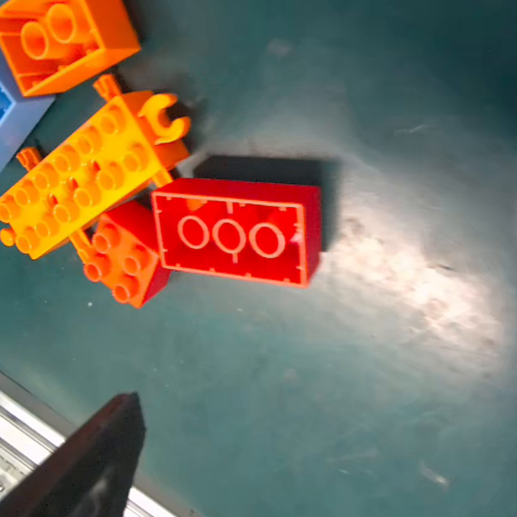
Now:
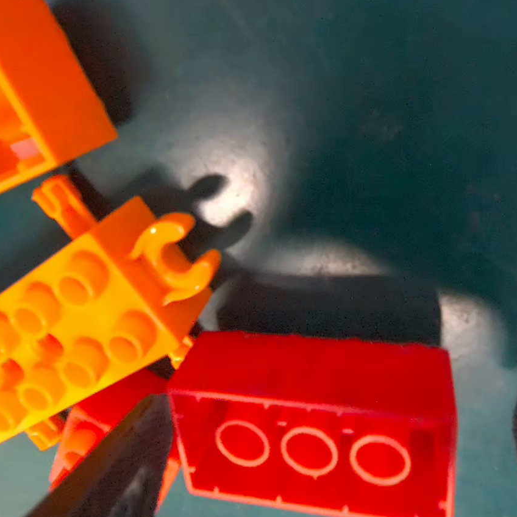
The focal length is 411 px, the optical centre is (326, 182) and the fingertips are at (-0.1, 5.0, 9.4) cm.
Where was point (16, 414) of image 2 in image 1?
[73, 212]
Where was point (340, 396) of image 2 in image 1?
[244, 194]
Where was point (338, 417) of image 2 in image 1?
[242, 209]
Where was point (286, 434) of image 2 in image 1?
[216, 224]
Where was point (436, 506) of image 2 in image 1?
[295, 269]
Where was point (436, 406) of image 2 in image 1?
[297, 199]
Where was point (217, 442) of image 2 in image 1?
[179, 232]
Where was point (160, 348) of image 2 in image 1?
[151, 167]
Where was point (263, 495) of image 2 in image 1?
[203, 267]
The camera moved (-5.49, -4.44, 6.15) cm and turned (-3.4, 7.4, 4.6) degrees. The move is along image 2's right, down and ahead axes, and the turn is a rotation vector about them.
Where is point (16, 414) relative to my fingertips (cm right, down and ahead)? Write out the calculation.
In image 1: (73, 212)
Lens distortion: small
With the camera's turn undone = (73, 212) rotated by (3.4, -7.4, -4.6) degrees = (-3, 214)
Disparity in y = 214 - 414 = -200 px
Pixels from centre = 214 - 182 = 32 px
Depth = (focal length · move down - pixels from centre · move ahead) / disparity = (411 · (-4.44) - 32 · 6.15) / (-200) = (-1824.84 - 196.8) / (-200) = -2021.64 / (-200) = 10.1 cm
Right of the camera ≈ -7.7 cm
Down from the camera ≈ 5.4 cm
From the fingertips = (right, down, depth) - fingertips = (-7.7, 5.4, 10.1) - (-0.1, 5.0, 9.4) = (-7.6, 0.4, 0.7) cm
Between the fingers? no
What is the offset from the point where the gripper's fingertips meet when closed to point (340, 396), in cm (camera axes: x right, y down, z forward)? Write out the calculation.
In image 1: (244, 194)
Lens distortion: small
With the camera's turn undone = (244, 194) rotated by (3.4, -7.4, -4.6) degrees = (187, 179)
Disparity in y = 179 - 396 = -217 px
Pixels from centre = 179 - 182 = -3 px
Depth = (focal length · move down - pixels from centre · move ahead) / disparity = (411 · (-4.44) - (-3) · 6.15) / (-217) = (-1824.84 - (-18.45)) / (-217) = -1806.39 / (-217) = 8.3 cm
Right of the camera ≈ 0.3 cm
Down from the camera ≈ 4.1 cm
From the fingertips = (right, down, depth) - fingertips = (0.3, 4.1, 8.3) - (-0.1, 5.0, 9.4) = (0.4, -0.9, -1.1) cm
Between the fingers? maybe
